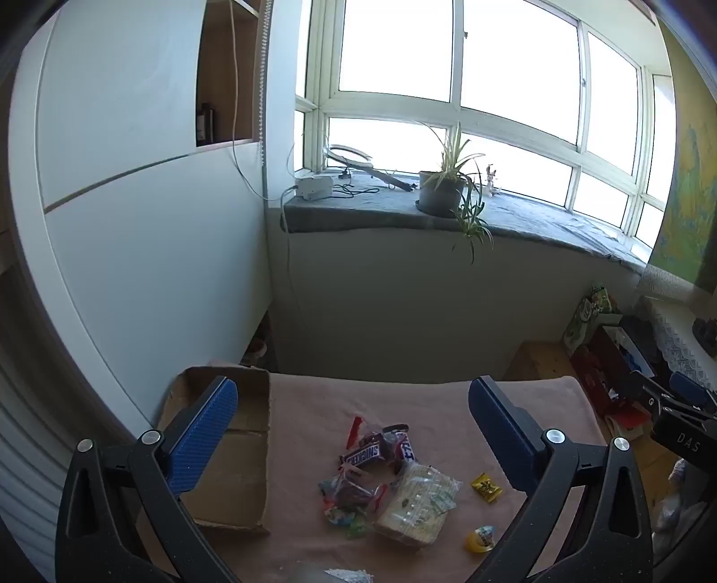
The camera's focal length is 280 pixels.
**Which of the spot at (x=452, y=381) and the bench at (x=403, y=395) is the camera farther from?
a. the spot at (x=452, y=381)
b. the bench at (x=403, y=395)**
a

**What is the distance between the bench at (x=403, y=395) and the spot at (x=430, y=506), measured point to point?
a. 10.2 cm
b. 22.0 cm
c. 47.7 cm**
b

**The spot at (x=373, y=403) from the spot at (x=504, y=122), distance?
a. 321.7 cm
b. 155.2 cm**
b

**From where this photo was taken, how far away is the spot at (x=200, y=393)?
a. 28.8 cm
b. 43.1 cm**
b

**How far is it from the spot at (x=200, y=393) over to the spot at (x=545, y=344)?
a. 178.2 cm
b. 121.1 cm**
b

